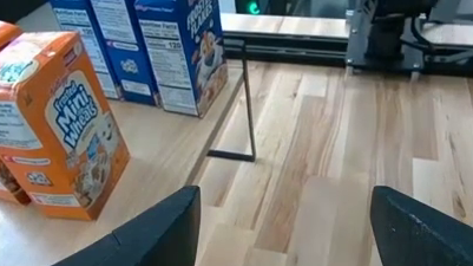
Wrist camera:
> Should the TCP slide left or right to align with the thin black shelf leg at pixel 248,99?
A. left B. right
A. left
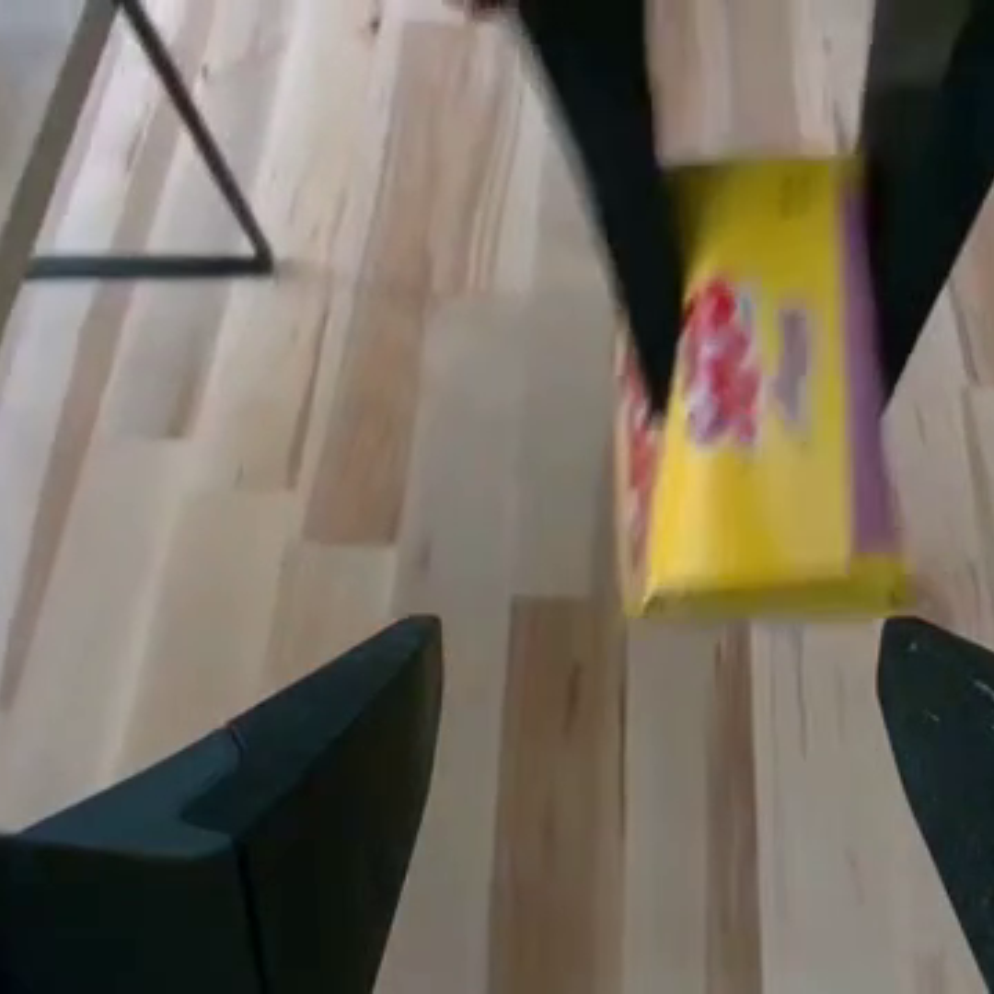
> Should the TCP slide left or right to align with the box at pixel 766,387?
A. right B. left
A. right
